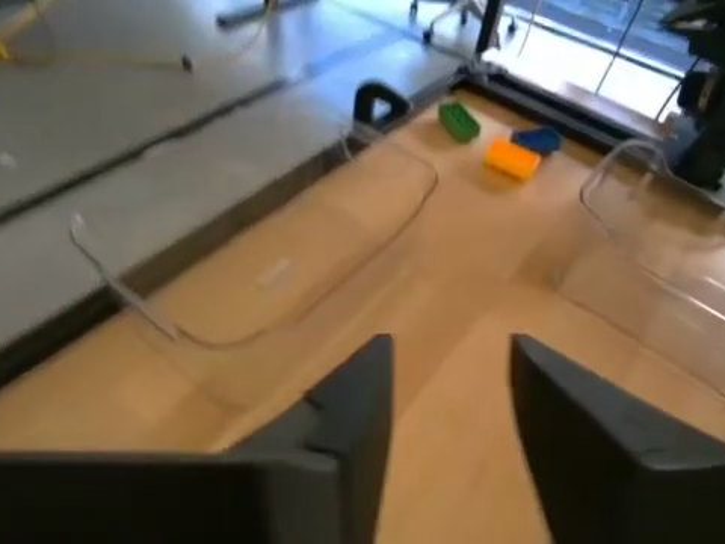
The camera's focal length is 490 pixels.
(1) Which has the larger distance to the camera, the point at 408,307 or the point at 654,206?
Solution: point at 654,206
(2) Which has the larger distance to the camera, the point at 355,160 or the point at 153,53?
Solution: point at 153,53
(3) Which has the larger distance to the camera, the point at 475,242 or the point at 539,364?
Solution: point at 475,242
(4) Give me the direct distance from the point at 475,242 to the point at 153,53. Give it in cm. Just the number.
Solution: 240.8
